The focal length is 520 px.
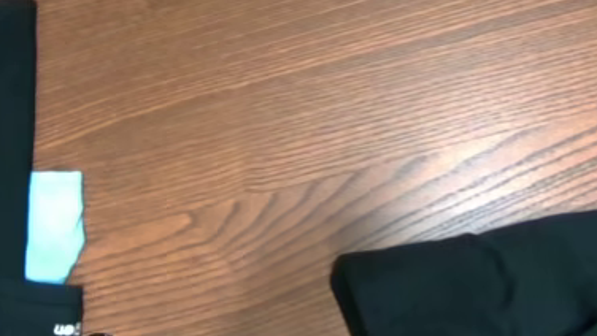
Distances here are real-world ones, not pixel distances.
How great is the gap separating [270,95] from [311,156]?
0.198 feet

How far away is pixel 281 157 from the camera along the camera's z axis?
41.3 cm

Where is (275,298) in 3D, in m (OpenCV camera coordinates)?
(-0.016, 0.099, 0.395)

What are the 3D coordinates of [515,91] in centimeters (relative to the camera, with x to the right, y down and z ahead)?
(16.9, -6.0, 38.4)

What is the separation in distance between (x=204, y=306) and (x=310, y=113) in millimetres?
171

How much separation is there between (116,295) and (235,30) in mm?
231

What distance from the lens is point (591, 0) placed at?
384mm

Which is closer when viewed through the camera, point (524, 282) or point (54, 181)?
point (524, 282)

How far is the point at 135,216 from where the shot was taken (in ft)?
1.41

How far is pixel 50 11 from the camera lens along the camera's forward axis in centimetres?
47.6

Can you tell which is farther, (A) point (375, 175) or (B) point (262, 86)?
(B) point (262, 86)

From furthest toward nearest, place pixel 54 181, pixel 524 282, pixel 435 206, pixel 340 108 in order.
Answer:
pixel 54 181
pixel 340 108
pixel 435 206
pixel 524 282

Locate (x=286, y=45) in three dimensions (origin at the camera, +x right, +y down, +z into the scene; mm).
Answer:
(-8, -100, 428)

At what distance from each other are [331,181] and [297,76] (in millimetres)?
90

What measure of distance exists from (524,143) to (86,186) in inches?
13.74

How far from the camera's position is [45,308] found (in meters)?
0.42

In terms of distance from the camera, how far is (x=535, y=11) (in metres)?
0.39

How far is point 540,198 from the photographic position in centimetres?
36.7

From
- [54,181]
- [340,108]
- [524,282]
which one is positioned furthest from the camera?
[54,181]

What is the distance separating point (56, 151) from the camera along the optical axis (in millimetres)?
452

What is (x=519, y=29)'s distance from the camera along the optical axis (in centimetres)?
39.2

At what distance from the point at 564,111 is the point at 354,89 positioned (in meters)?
0.16

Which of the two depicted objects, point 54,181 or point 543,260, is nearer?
point 543,260
